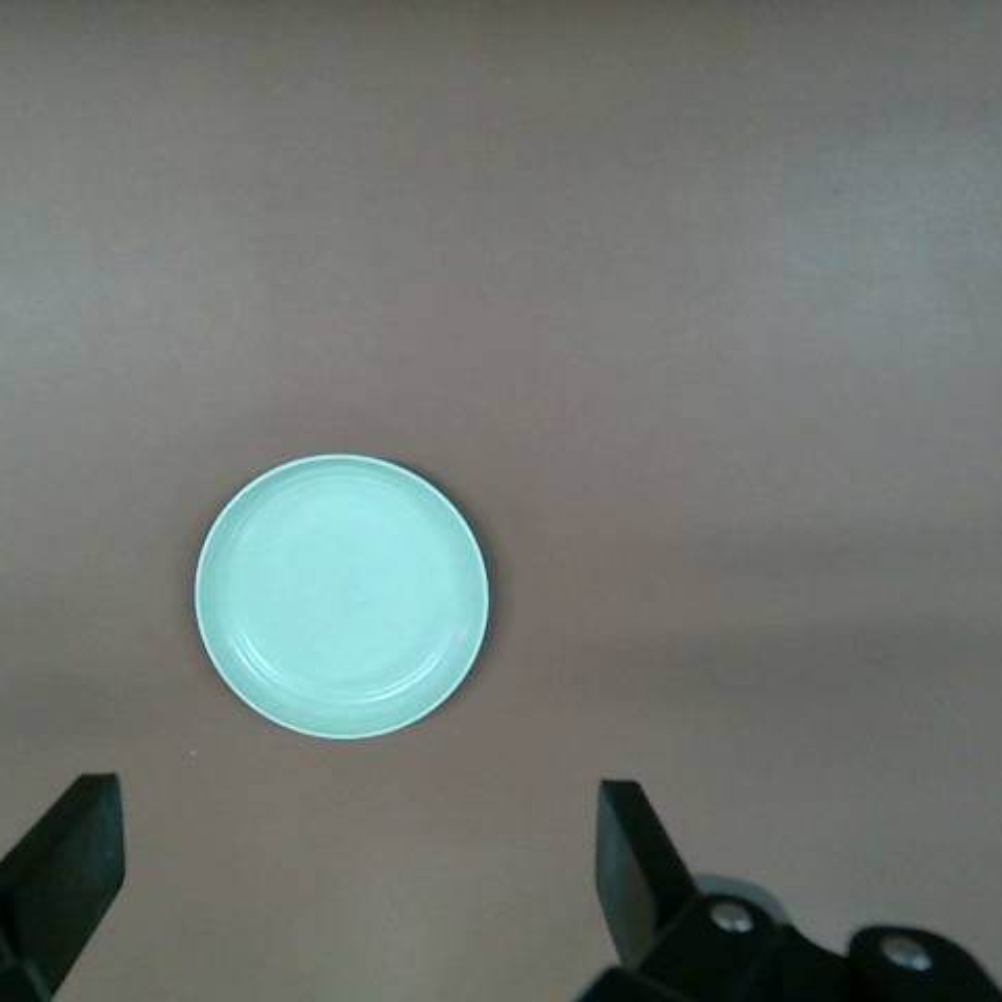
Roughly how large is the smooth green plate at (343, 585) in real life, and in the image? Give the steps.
Real size ≈ 19.9 cm
Opposite edges: (195, 597), (487, 597)
Size in pixels = 487 - 195 = 292 px
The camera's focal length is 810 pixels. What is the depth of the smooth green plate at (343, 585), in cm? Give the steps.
Depth = focal length × real size / size in pixels = 810 × 19.9 / 292 = 55.2 cm
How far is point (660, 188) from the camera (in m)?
0.52
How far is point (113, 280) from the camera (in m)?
0.54
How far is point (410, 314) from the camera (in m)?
0.54
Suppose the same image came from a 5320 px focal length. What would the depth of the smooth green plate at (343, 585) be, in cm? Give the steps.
Depth = focal length × real size / size in pixels = 5320 × 19.9 / 292 = 362.6 cm
